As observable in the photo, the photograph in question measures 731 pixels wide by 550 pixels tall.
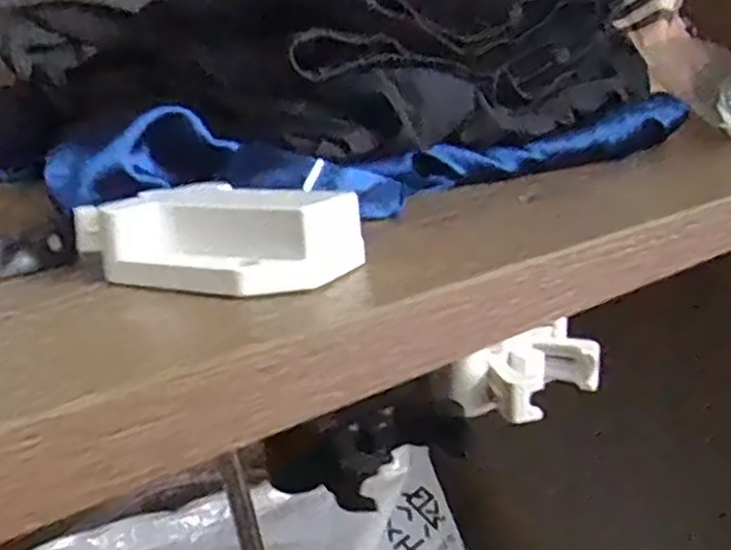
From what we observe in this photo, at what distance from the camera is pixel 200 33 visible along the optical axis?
28.3 centimetres

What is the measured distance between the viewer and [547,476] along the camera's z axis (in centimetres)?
73.7

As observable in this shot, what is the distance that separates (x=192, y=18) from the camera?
28.7 cm

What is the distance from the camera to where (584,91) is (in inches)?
12.03

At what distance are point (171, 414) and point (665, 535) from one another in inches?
27.34

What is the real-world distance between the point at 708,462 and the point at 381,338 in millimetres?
590

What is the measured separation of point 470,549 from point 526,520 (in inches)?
3.20

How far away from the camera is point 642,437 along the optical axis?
0.656 metres

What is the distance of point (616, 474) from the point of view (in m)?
0.692

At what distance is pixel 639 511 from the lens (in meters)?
0.693

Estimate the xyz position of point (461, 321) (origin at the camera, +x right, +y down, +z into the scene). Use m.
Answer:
(0.020, 0.010, 0.150)

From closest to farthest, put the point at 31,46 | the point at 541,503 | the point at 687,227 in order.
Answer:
1. the point at 687,227
2. the point at 31,46
3. the point at 541,503

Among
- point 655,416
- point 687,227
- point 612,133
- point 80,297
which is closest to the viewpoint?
point 80,297

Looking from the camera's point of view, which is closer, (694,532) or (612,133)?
(612,133)

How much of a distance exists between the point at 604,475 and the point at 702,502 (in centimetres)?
9.1

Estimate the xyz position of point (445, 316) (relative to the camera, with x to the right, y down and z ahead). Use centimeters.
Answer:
(1.7, 0.9, 14.7)

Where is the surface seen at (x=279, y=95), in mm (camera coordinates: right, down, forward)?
(-30, -63, 246)

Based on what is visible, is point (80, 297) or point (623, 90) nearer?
point (80, 297)

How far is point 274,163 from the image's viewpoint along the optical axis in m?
0.226

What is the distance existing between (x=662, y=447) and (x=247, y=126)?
550 mm

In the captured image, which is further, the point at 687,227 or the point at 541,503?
the point at 541,503

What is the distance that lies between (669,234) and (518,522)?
0.648 m

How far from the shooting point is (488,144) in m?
0.260
